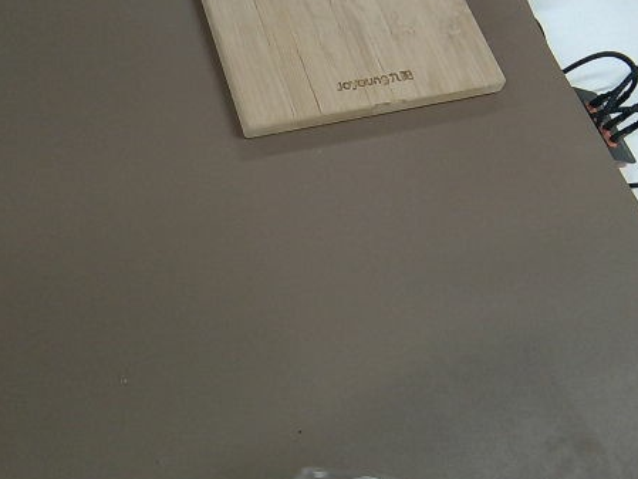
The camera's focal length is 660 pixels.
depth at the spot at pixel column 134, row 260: 47.5 centimetres
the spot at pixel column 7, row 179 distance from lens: 48.2 centimetres
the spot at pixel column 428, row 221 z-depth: 53.3 centimetres
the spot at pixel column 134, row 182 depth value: 50.0 centimetres
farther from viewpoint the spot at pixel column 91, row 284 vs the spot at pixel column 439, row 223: the spot at pixel column 439, row 223
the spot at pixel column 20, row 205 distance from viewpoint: 47.6 centimetres
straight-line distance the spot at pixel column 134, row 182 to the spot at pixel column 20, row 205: 8.4 centimetres
